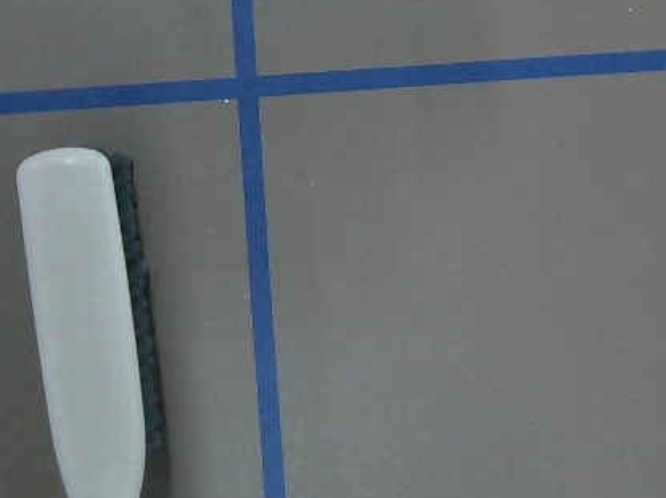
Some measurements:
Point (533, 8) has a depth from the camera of 35.5 cm.
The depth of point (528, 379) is 36.8 cm.
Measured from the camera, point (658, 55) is 36.0 cm away.
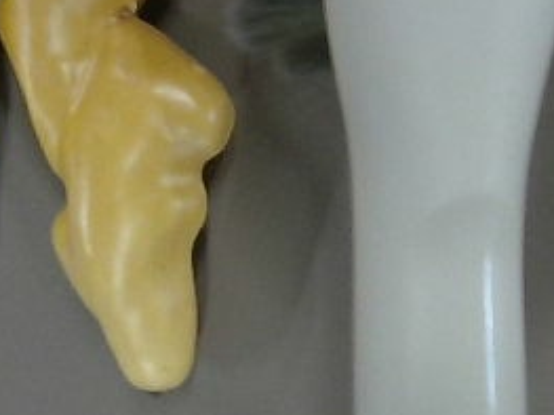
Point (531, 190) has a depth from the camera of 20.8 cm.
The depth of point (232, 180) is 23.5 cm.
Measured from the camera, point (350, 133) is 11.5 cm away.
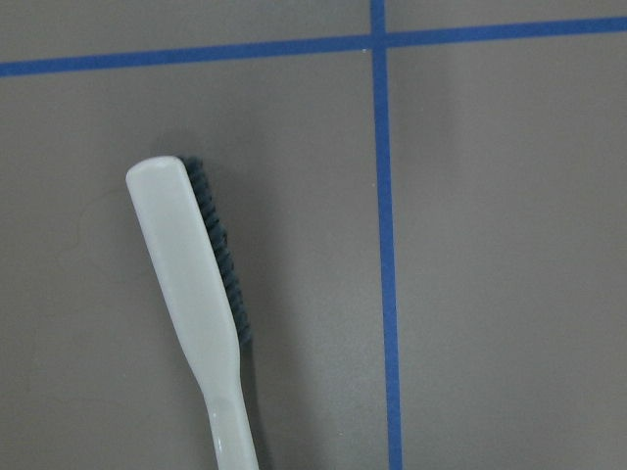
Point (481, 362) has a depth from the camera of 33.7 cm.
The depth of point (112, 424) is 35.6 cm.
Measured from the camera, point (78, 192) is 33.6 cm away.
